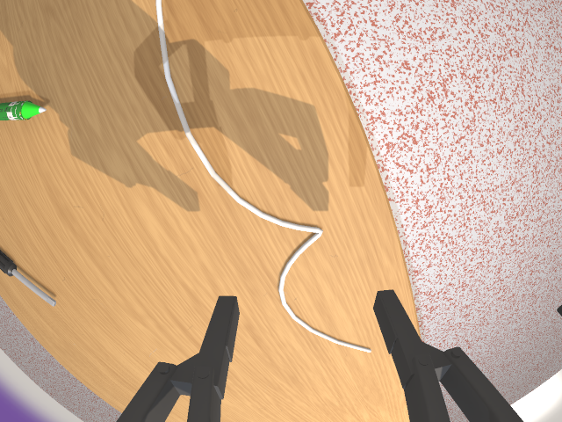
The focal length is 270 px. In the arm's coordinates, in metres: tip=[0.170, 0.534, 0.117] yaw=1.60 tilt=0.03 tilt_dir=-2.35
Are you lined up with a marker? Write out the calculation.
Marker: at (19, 111)
Spot straight below the gripper: (302, 241)
Gap right in the picture ≈ -0.205 m
Gap up in the picture ≈ 0.112 m
Picture right, in the arm's axes = (cos(yaw), sin(yaw)) = (cos(1.60), sin(1.60)) = (-0.029, 1.000)
Picture up, in the arm's axes = (-sin(yaw), cos(yaw)) = (-1.000, -0.029)
Move = gap right × picture right + gap up × picture up = -0.205 × (-0.029, 1.000) + 0.112 × (-1.000, -0.029) = (-0.106, -0.208) m
New position = tip + move = (0.170, 0.534) + (-0.106, -0.208) = (0.064, 0.326) m
Distance to move = √((-0.106)² + (-0.208)²) = 0.233 m
Lined up (within 0.02 m)? 0.233 ≥ 0.02, so no
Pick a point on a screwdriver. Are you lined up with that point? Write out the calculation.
Screwdriver: at (11, 270)
Spot straight below the gripper: (302, 241)
Gap right in the picture ≈ -0.323 m
Gap up in the picture ≈ -0.042 m
Picture right, in the arm's axes = (cos(yaw), sin(yaw)) = (cos(1.60), sin(1.60)) = (-0.029, 1.000)
Picture up, in the arm's axes = (-sin(yaw), cos(yaw)) = (-1.000, -0.029)
Move = gap right × picture right + gap up × picture up = -0.323 × (-0.029, 1.000) + (-0.042) × (-1.000, -0.029) = (0.051, -0.322) m
New position = tip + move = (0.170, 0.534) + (0.051, -0.322) = (0.221, 0.212) m
Distance to move = √(0.051² + (-0.322)²) = 0.326 m
Lined up (within 0.02 m)? 0.326 ≥ 0.02, so no
